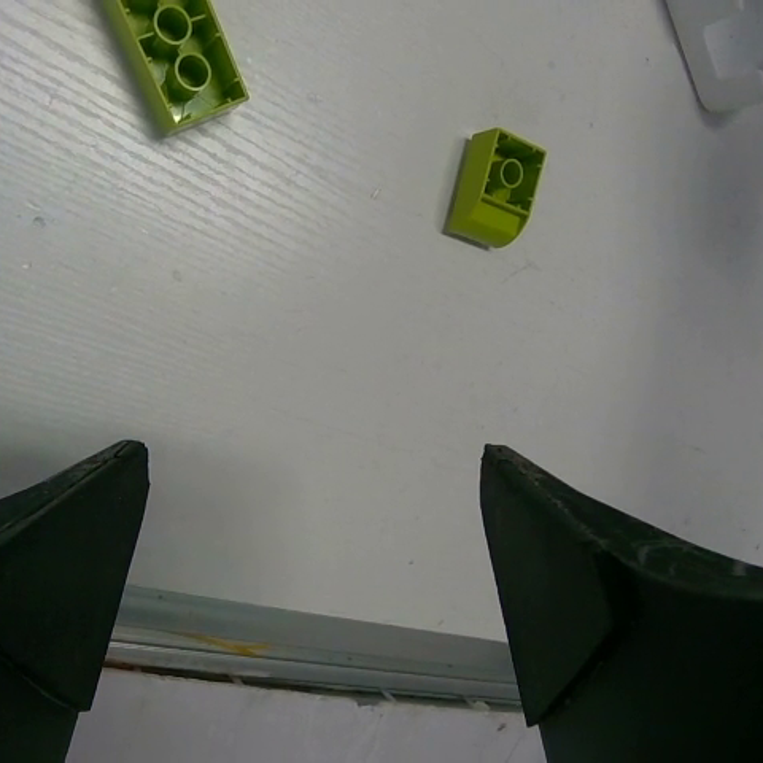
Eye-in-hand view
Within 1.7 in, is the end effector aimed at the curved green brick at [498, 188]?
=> No
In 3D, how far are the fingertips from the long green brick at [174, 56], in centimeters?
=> About 16.9 cm.
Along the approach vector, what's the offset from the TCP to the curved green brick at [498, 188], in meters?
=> 0.178 m from the fingertips.
